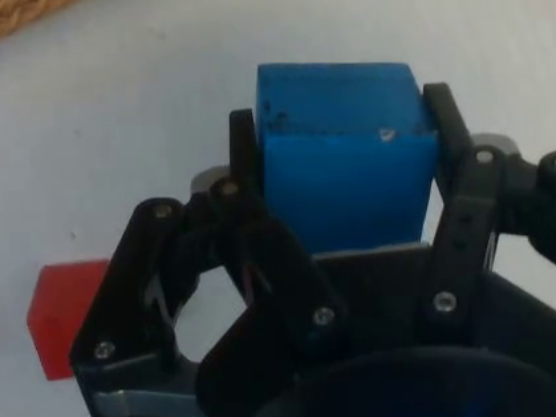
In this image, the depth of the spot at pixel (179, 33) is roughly 40.8cm.
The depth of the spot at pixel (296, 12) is 40.6cm.
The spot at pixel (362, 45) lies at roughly 41.8cm from the camera.
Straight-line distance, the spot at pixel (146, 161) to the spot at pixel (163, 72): 5.4cm.
